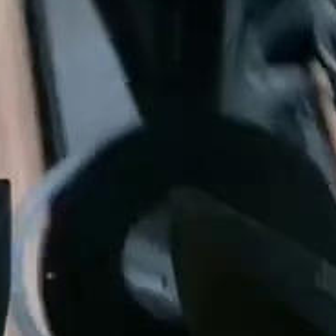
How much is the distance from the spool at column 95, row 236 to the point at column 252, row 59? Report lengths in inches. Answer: Straight line: 3 inches.
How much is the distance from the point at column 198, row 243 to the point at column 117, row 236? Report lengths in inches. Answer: Straight line: 2 inches.
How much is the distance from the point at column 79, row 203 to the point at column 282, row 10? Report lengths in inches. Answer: Straight line: 4 inches.
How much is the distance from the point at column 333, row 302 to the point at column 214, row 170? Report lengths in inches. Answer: Straight line: 3 inches.
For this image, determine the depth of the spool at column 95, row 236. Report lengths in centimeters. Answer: The camera is 14 centimeters from the spool at column 95, row 236.
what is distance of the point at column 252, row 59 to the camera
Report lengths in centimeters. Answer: That's 19 centimeters.
